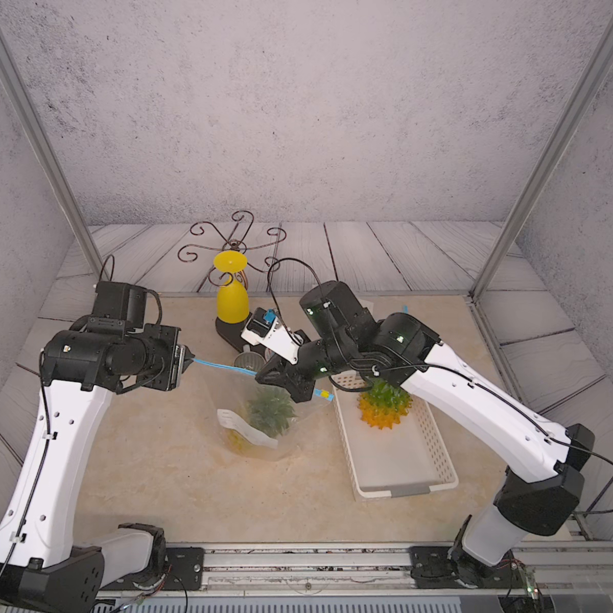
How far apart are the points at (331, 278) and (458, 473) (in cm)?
65.9
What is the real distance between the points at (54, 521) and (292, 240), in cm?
90.1
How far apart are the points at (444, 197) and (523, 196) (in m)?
0.20
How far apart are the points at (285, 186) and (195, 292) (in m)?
0.47
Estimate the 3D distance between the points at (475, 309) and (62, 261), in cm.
122.6
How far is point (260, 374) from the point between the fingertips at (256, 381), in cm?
2.6
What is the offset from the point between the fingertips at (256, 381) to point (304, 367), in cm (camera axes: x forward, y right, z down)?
-8.1, 7.4, -3.3
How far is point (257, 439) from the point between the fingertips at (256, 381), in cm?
16.7
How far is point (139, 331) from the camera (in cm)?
55.0
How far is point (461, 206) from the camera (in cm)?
104.0
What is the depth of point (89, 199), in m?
1.02
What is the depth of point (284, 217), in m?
1.07
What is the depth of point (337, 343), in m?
0.50
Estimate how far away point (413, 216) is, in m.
1.07
